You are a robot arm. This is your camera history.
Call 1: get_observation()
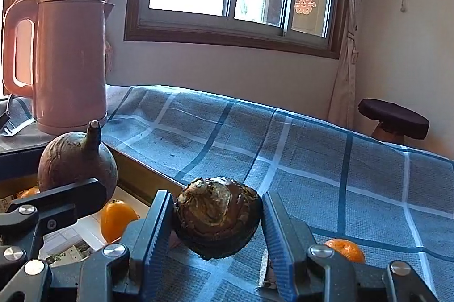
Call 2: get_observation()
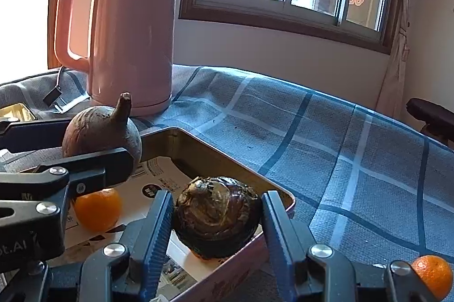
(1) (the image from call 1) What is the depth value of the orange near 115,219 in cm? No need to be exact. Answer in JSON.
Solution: {"estimate_cm": 21}
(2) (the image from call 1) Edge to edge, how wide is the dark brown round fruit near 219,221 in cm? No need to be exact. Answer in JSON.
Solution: {"estimate_cm": 4}
